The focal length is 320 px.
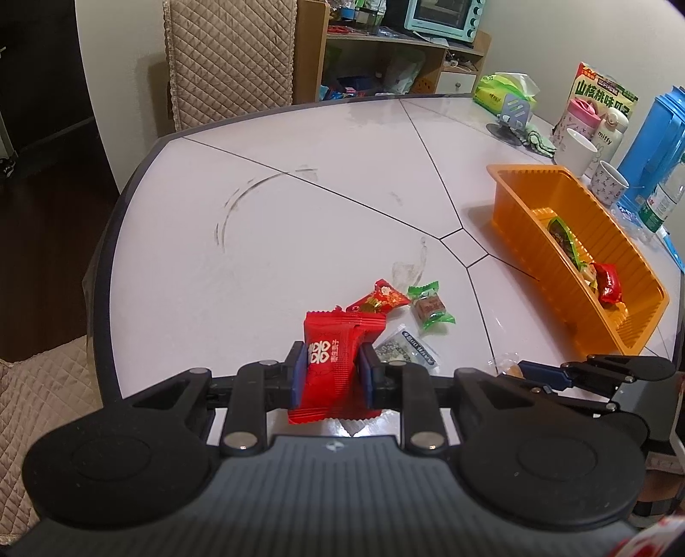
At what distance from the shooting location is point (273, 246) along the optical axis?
305 mm

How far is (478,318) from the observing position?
0.282 meters

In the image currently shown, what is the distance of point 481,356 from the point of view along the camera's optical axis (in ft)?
0.844

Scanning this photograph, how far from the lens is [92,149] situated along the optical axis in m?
1.618

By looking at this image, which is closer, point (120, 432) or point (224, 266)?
point (120, 432)

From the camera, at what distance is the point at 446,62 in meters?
1.128

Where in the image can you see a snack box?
[604,91]

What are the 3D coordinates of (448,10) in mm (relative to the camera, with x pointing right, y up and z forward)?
(497, 1130, 973)

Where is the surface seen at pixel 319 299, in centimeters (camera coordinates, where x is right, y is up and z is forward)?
(-1.3, -2.4, 27.5)

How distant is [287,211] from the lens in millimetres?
337

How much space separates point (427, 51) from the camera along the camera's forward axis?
3.551ft

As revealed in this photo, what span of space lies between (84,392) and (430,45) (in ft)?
4.944

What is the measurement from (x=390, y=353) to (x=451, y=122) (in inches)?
20.73

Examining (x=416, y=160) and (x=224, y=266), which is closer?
(x=224, y=266)

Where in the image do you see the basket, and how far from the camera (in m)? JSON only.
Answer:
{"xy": [509, 201], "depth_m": 0.319}

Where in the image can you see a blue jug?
[655,141]

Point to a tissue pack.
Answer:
(500,90)

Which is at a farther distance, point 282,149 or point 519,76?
point 519,76

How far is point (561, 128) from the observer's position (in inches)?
22.21

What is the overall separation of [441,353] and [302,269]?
5.69 inches

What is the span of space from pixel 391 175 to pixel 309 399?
13.06 inches

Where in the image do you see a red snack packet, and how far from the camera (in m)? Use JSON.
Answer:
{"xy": [332, 334], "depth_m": 0.153}
